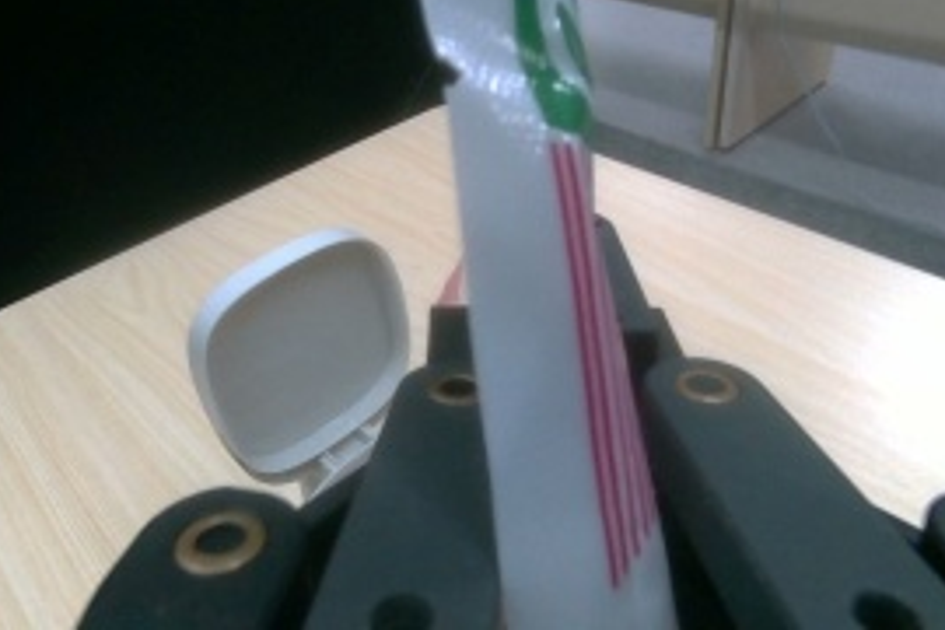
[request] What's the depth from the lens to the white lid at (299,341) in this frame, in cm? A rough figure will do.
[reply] 25
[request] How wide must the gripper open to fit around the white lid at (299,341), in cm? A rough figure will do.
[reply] 8
